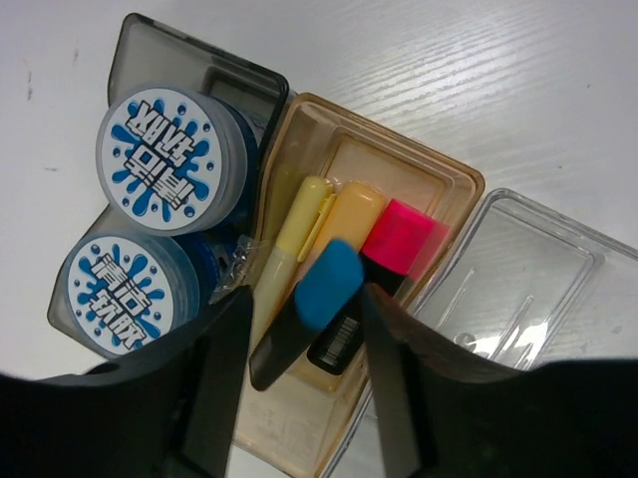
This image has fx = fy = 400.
Hey, is the yellow marker located at (309,211) within 5.3 in of your fingertips right now?
=> yes
